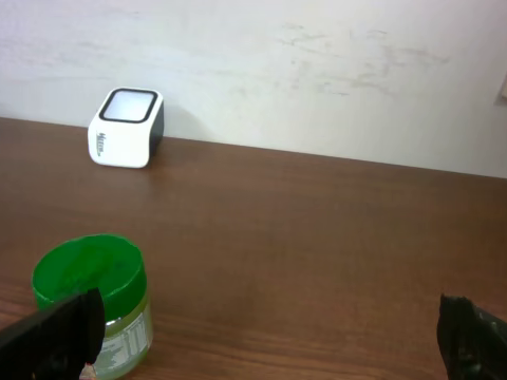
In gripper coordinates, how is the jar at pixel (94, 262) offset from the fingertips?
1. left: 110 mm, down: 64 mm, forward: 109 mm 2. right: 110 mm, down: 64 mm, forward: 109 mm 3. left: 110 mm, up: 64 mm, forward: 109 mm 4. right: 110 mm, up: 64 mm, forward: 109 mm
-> 1
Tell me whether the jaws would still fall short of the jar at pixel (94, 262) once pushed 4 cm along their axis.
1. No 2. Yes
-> 2
